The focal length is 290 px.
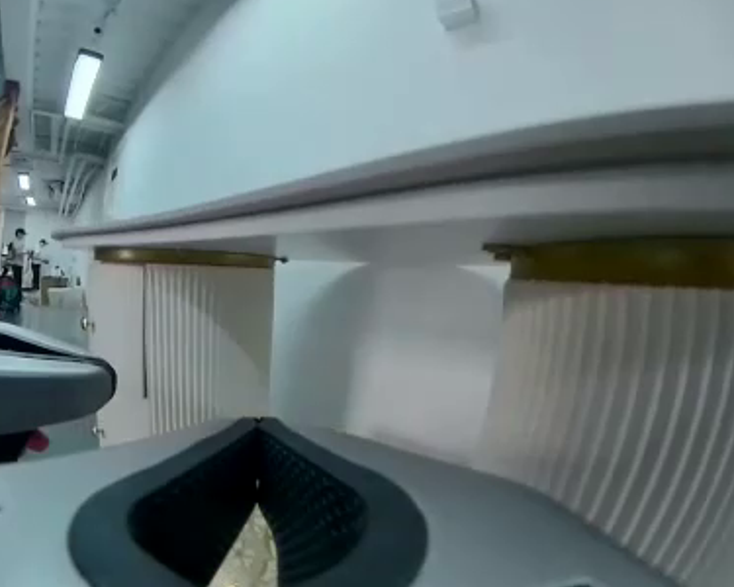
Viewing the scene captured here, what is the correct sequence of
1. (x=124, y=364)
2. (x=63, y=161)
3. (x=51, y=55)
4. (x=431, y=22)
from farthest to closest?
1. (x=63, y=161)
2. (x=51, y=55)
3. (x=431, y=22)
4. (x=124, y=364)

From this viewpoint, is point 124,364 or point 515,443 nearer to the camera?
point 515,443

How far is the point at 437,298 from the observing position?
64.7cm

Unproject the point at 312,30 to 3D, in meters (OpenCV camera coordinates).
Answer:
(-0.119, -0.889, 0.789)

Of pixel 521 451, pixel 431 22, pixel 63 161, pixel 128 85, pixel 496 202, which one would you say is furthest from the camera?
pixel 63 161

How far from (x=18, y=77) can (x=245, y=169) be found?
9.121 ft

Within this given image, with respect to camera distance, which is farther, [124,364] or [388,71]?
[388,71]

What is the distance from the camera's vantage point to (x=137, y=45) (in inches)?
57.69

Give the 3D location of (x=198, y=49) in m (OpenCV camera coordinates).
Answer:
(-0.910, -1.514, 1.264)

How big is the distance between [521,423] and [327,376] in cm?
64.3

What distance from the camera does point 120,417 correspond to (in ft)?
1.220

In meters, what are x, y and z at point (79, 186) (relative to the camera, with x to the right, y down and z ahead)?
(-4.304, -1.683, 2.945)

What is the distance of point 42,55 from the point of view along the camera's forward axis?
1.037 m

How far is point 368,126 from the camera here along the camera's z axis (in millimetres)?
711

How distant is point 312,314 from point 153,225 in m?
0.605

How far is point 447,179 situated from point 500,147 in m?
0.026

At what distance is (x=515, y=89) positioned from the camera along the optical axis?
0.528 m

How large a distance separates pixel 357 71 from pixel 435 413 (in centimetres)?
87.9

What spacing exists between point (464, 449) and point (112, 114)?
162.46 inches

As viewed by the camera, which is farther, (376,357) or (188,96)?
(188,96)

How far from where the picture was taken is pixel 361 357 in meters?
0.740

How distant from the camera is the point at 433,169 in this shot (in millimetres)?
115

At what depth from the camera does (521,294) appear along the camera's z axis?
210mm
